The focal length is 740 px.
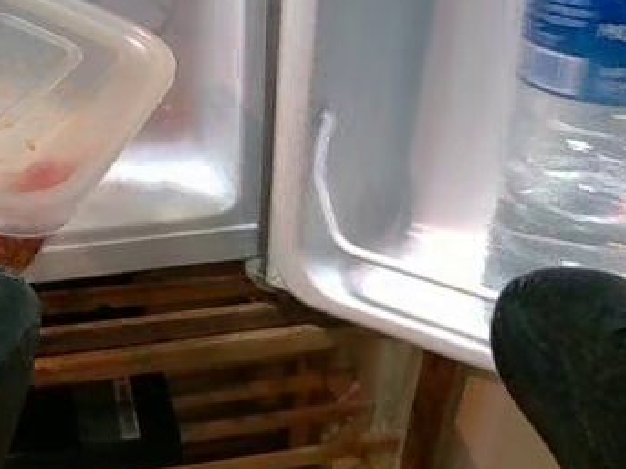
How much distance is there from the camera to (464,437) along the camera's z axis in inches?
20.39

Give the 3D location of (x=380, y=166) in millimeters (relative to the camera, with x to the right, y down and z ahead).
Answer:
(29, -30, 338)

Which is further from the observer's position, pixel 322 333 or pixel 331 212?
pixel 322 333

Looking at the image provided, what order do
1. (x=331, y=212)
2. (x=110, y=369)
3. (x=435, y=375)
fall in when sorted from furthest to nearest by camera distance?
(x=435, y=375) → (x=110, y=369) → (x=331, y=212)

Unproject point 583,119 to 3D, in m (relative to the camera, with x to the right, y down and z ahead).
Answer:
(0.081, -0.035, 0.239)

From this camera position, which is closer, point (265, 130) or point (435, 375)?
point (265, 130)

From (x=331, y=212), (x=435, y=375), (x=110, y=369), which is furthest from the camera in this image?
(x=435, y=375)

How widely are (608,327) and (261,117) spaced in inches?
13.74

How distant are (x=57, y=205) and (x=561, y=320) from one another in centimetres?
21.5

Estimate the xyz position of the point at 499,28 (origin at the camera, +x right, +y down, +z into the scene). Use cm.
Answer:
(7.3, -8.2, 31.0)

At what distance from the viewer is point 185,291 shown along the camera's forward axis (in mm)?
457

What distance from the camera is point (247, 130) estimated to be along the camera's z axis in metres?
0.426

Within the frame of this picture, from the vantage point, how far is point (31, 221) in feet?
0.854

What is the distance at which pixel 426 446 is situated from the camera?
53.8 cm

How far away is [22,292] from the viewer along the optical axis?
8.7cm

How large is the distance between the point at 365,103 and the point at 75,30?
0.145 meters

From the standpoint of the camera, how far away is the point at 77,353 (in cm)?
40.2

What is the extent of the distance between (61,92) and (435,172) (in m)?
0.172

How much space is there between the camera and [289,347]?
430 millimetres

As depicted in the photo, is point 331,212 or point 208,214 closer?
point 331,212

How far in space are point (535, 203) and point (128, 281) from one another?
0.269m

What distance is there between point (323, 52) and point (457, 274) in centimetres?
11.0

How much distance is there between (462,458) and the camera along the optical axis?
52.9 centimetres
